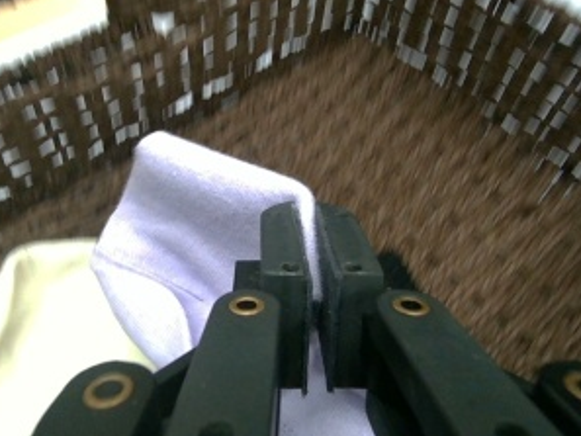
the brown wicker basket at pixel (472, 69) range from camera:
22.0 centimeters.
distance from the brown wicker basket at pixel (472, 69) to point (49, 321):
22.1 centimeters.
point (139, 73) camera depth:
17.8 centimeters.
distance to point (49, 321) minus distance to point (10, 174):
-3.7 centimeters.
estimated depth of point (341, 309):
8.0 centimeters.
